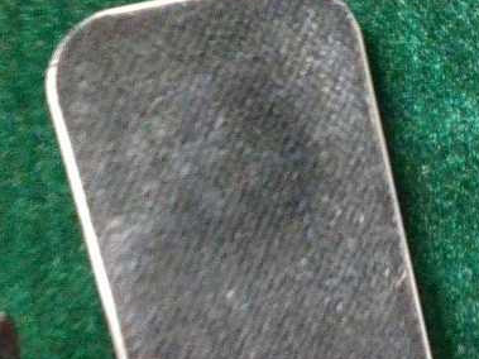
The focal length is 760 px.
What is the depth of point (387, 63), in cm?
16.7
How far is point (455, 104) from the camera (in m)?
0.170
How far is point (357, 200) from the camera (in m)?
0.135
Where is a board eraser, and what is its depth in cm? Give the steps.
Pixel: (215, 111)
Opposite edges: (97, 281), (398, 215)
Apparent size = √((398 − 97)² + (281 − 215)²) = 308 px
Physical size ≈ 5.4 cm
Depth = focal length × physical size ÷ apparent size = 760 × 5.4 ÷ 308 = 13.3 cm
